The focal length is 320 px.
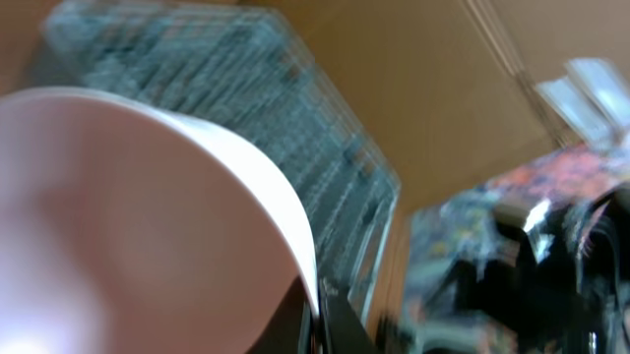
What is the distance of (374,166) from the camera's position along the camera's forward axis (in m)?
0.775

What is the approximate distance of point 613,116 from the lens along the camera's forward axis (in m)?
0.720

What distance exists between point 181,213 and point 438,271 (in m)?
1.052

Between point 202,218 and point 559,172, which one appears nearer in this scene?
point 202,218

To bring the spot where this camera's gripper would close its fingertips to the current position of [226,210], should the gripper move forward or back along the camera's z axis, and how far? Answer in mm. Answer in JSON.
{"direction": "forward", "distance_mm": 28}

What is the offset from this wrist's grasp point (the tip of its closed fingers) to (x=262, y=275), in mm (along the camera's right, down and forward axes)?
(-20, 4, 27)

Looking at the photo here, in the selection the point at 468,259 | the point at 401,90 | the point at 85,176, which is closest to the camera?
the point at 85,176

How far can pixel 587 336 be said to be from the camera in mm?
232

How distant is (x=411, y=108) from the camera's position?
854 millimetres

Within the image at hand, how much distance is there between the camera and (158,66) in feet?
1.453

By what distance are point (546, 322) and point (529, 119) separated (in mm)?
667

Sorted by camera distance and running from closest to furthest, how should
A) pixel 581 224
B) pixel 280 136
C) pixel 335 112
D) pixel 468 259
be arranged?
pixel 581 224, pixel 468 259, pixel 280 136, pixel 335 112

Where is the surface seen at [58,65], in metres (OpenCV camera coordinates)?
(-0.261, -0.114, 0.320)

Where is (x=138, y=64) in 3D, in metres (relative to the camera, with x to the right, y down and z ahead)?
(-0.233, -0.148, 0.414)

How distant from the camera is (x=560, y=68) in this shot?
0.718 metres

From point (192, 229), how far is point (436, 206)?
90.7 centimetres

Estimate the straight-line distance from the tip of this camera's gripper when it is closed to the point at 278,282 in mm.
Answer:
28

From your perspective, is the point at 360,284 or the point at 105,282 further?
the point at 360,284

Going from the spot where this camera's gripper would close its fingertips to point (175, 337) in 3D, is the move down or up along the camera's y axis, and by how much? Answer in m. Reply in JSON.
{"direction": "down", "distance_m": 0.033}

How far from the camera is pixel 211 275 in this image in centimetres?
13.1

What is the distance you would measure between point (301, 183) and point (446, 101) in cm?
48.9

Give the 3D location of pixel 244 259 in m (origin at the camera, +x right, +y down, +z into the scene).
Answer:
(-0.028, 0.032, 0.125)

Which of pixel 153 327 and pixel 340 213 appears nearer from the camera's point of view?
pixel 153 327

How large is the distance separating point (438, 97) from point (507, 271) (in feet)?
2.020

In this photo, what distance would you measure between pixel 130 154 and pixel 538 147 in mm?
922

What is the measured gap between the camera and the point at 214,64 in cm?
53.3

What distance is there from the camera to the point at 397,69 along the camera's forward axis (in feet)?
2.713
